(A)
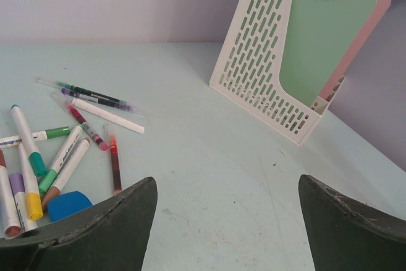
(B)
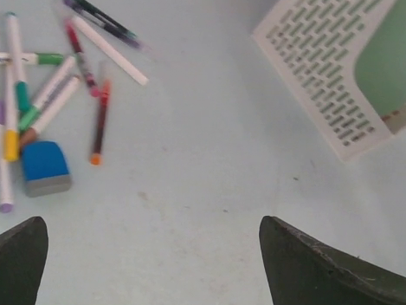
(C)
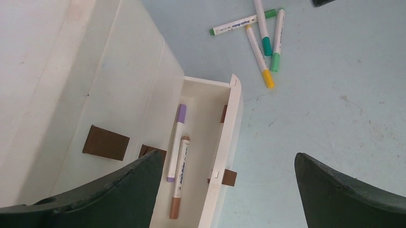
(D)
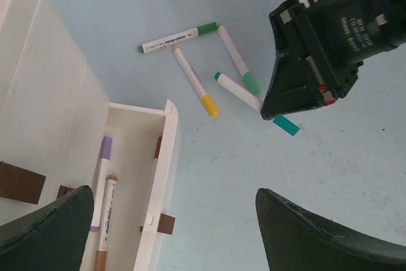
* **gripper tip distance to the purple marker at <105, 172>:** 9.2 inches.
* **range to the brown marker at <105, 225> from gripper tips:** 8.8 inches.
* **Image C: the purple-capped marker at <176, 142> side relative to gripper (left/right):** Left.
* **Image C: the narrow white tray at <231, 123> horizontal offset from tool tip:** Right 0.2 inches.
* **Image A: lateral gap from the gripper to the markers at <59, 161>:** Left 8.6 inches.
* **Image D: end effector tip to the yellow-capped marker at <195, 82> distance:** 11.3 inches.
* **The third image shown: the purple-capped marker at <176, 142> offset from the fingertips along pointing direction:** 5.2 inches.
